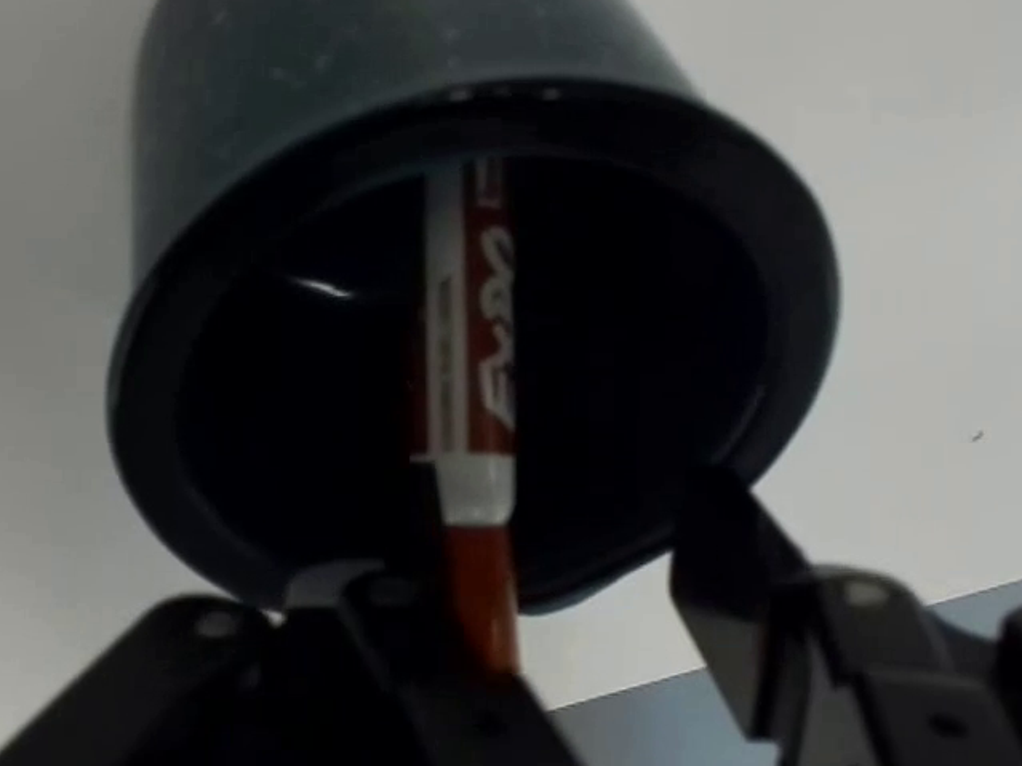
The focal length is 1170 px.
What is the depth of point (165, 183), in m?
0.151
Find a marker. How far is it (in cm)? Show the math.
Position in the image: (469, 365)
Edge pixels: (420, 418), (513, 417)
Span in the image = sqrt((513 - 420)^2 + (418 - 417)^2) = 93 px
True span: about 1.4 cm
Depth = focal length * true span / span in the image = 1170 * 1.4 / 93 = 17.6 cm
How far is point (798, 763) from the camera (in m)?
0.126
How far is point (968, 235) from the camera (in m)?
0.270
